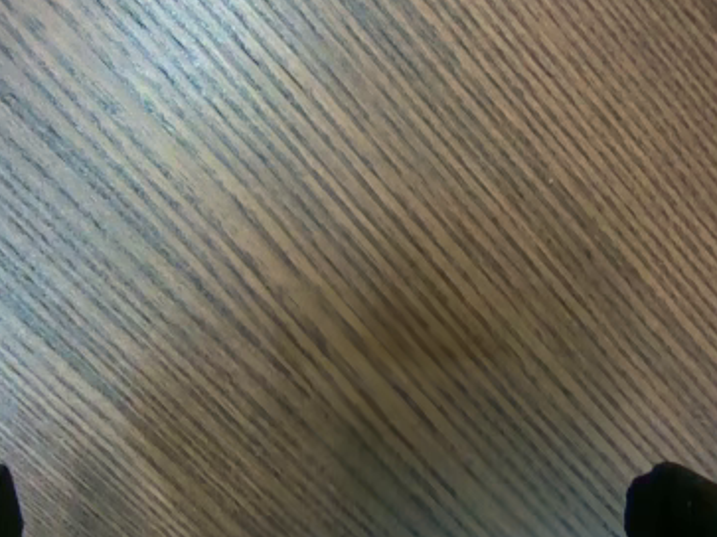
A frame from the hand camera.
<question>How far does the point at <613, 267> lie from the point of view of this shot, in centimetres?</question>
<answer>about 12.6 cm</answer>
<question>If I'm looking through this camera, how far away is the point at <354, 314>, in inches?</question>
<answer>about 4.8 in</answer>
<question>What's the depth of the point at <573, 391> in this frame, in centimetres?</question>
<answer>about 12.8 cm</answer>
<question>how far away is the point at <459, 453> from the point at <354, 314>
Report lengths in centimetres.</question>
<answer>about 3.5 cm</answer>
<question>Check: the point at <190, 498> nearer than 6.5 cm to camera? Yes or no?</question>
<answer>no</answer>
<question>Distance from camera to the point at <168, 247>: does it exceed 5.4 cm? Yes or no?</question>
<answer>yes</answer>
